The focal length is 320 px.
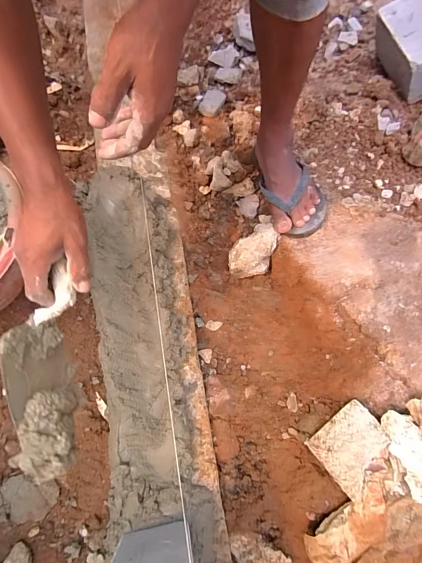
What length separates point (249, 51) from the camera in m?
0.853

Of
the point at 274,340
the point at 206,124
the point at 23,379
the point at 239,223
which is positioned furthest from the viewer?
the point at 206,124

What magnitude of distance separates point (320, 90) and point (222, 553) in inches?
38.31

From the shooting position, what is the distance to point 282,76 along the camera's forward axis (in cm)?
50.0

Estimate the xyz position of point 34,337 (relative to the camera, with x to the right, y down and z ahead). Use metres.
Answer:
(-0.202, 0.064, 0.363)

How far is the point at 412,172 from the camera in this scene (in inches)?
26.22

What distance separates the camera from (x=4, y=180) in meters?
0.480

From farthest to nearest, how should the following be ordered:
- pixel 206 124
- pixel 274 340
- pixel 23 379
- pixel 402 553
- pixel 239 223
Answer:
pixel 206 124 > pixel 239 223 > pixel 274 340 > pixel 402 553 > pixel 23 379

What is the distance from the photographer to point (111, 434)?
531 millimetres

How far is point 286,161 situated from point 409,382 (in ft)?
1.448

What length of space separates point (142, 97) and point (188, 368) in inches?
17.86

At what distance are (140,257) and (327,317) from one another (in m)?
0.367

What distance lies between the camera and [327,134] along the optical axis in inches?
28.79

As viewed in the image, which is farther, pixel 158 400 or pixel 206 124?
pixel 206 124

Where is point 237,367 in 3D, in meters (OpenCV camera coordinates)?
(0.053, 0.168, 0.622)

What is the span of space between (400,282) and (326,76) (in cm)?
59.1

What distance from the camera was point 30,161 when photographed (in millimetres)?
331

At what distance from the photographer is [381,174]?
2.193ft

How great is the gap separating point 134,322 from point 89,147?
1.534ft

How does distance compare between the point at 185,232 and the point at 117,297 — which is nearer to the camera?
the point at 117,297

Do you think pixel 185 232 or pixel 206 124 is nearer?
pixel 185 232

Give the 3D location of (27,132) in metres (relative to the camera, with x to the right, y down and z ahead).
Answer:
(-0.186, -0.152, 0.323)

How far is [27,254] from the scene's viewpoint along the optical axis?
1.127ft
